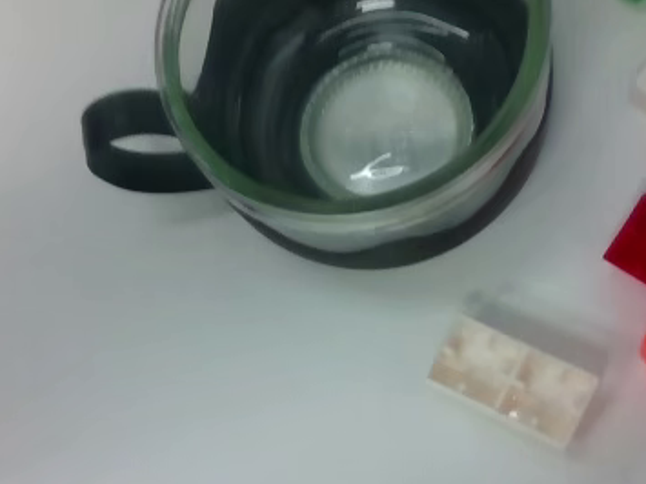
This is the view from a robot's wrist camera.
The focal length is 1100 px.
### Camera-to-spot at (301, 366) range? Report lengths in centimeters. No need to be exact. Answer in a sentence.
The z-distance from the camera to the spot at (301, 366) is 24 centimetres.

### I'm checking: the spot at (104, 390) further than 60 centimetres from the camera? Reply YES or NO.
NO

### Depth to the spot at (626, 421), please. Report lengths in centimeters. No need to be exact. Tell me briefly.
The depth of the spot at (626, 421) is 22 centimetres.

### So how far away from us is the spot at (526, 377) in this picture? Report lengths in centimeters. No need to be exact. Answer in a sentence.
Along the camera's viewing axis, the spot at (526, 377) is 22 centimetres out.

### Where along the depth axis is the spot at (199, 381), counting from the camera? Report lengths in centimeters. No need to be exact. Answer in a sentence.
The camera's distance to the spot at (199, 381) comes out to 25 centimetres.

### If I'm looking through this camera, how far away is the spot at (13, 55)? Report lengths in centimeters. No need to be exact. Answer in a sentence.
The distance from the camera to the spot at (13, 55) is 28 centimetres.

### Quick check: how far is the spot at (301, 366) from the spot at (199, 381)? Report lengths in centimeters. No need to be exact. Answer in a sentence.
In the real scene, the spot at (301, 366) and the spot at (199, 381) are separated by 2 centimetres, point to point.

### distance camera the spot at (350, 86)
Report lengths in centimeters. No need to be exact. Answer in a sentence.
The spot at (350, 86) lies at roughly 25 centimetres from the camera.

